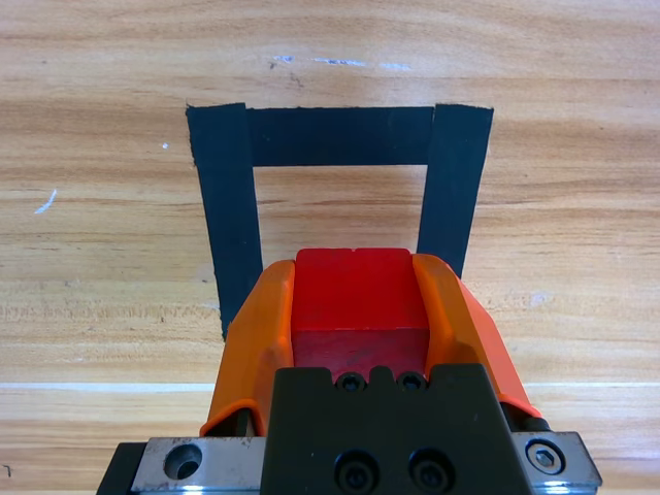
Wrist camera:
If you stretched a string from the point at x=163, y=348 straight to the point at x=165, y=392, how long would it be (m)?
The vector from the point at x=163, y=348 to the point at x=165, y=392 has a length of 0.030 m.
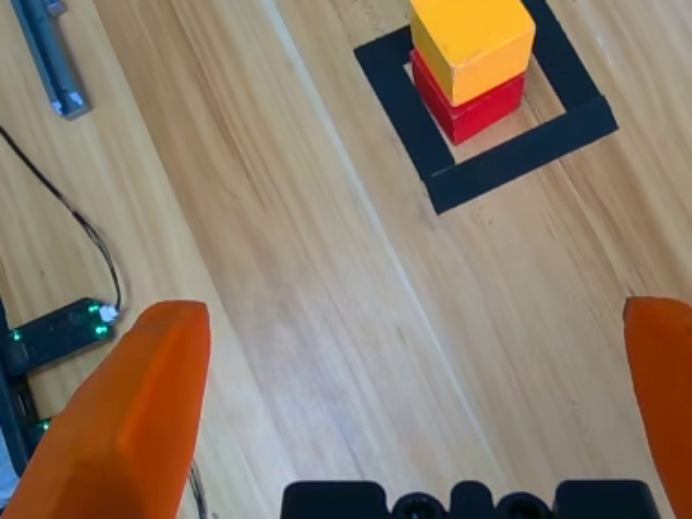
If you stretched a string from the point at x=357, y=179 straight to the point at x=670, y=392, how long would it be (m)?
The vector from the point at x=357, y=179 to the point at x=670, y=392 has a length of 0.269 m.
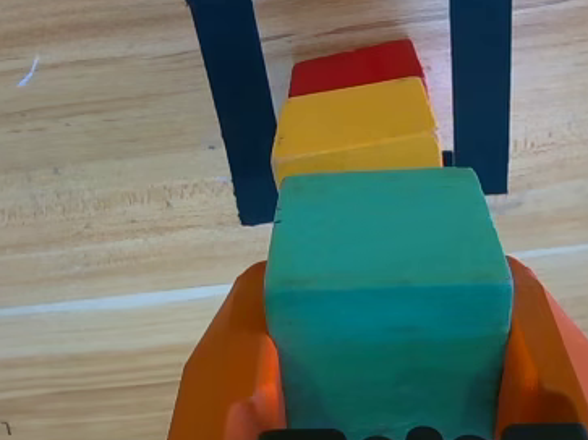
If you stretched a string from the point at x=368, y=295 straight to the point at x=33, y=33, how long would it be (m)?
The vector from the point at x=368, y=295 to the point at x=33, y=33 has a length of 0.165 m.
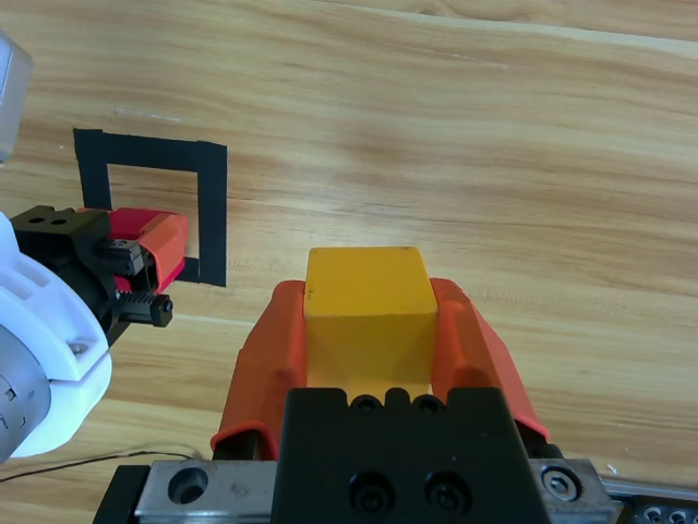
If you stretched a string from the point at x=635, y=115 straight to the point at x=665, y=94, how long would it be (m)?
The vector from the point at x=635, y=115 to the point at x=665, y=94 has a length of 0.019 m.
